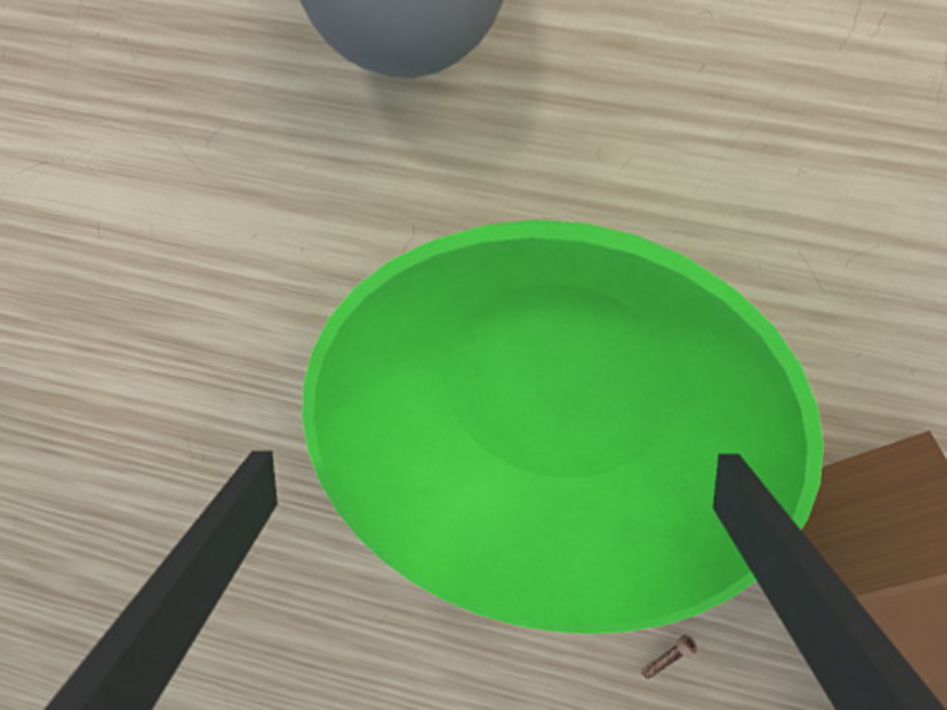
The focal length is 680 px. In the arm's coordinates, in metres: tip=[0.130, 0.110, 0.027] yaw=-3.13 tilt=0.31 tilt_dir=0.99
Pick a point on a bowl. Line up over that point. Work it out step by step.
Bowl: at (555, 423)
Going straight down, the gripper lands at: (520, 376)
Offset right in the picture ≈ 0.011 m
Offset up in the picture ≈ -0.014 m
Picture right, in the arm's axes = (cos(yaw), sin(yaw)) = (cos(-3.13), sin(-3.13)) = (-1.000, -0.012)
Picture up, in the arm's axes = (-sin(yaw), cos(yaw)) = (0.012, -1.000)
Move = offset right × picture right + offset up × picture up = 0.011 × (-1.000, -0.012) + (-0.014) × (0.012, -1.000) = (-0.011, 0.014) m
Target = tip + move = (0.130, 0.110) + (-0.011, 0.014) = (0.119, 0.124) m
Length of the move = √((-0.011)² + 0.014²) = 0.018 m
Lined up to begin with (within 0.02 m)? 0.018 < 0.02, so yes
